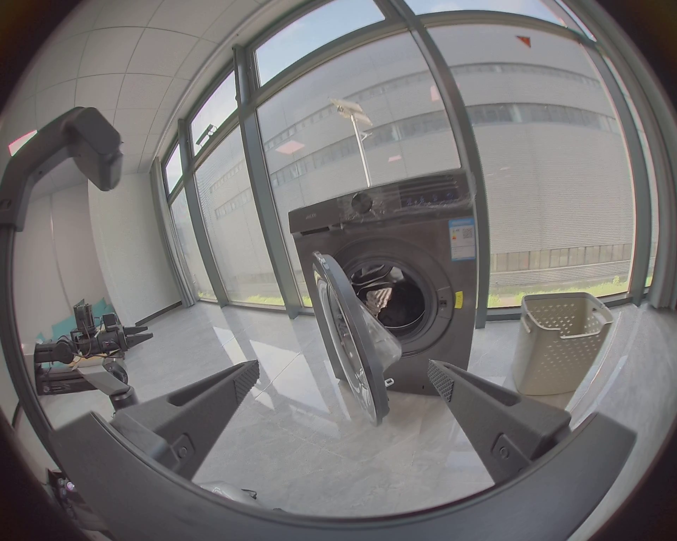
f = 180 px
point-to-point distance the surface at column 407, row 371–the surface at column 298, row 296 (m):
1.24
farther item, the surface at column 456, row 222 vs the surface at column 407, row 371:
surface at column 407, row 371
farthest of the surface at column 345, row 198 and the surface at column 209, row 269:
surface at column 209, row 269
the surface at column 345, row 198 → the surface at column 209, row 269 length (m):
2.51
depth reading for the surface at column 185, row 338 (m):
1.58
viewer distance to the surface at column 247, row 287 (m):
2.07
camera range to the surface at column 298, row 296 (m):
1.68
